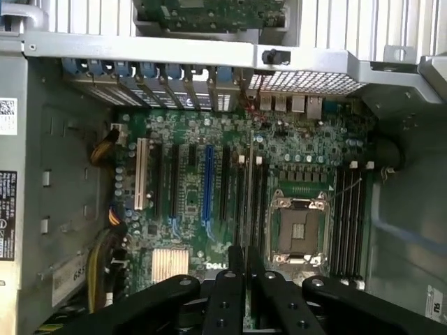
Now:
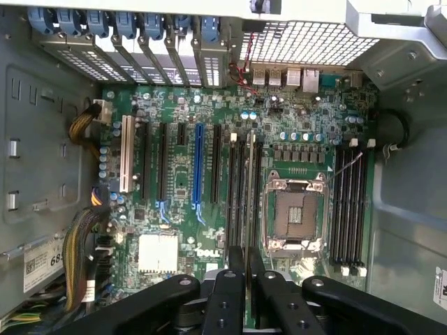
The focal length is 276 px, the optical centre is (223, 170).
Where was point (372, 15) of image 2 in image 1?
[371, 62]
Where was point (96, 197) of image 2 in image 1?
[113, 215]
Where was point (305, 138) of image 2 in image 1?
[308, 160]
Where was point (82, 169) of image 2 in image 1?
[100, 189]
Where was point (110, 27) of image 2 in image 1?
[133, 68]
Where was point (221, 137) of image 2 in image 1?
[229, 158]
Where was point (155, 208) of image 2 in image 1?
[167, 224]
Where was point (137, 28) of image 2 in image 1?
[158, 69]
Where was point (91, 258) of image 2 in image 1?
[107, 271]
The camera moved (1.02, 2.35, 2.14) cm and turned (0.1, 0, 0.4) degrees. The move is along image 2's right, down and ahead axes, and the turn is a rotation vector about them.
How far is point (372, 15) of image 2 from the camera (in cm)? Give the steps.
Match in image 1: (371, 62)
Lens distortion: small
Without the rotation = (371, 62) rotated by (-0.1, 0, -0.4) degrees = (370, 62)
Shift in y = 62 - 15 = 47 px
Pixels from centre = 62 - 170 = -108 px
Depth = (focal length * move down - pixels from centre * move ahead) / shift = (276 * 2.35 - (-108) * 2.14) / 47 = (648.6 - (-231.12)) / 47 = 879.72 / 47 = 18.7 cm
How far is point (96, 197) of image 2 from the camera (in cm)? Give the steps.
Match in image 1: (113, 215)
Lens distortion: small
Without the rotation = (113, 215) rotated by (-0.1, 0, -0.4) degrees = (113, 216)
Shift in y = 216 - 197 = 19 px
Pixels from centre = 216 - 170 = 46 px
Depth = (focal length * move down - pixels from centre * move ahead) / shift = (276 * 2.35 - 46 * 2.14) / 19 = (648.6 - 98.44) / 19 = 550.16 / 19 = 29.0 cm
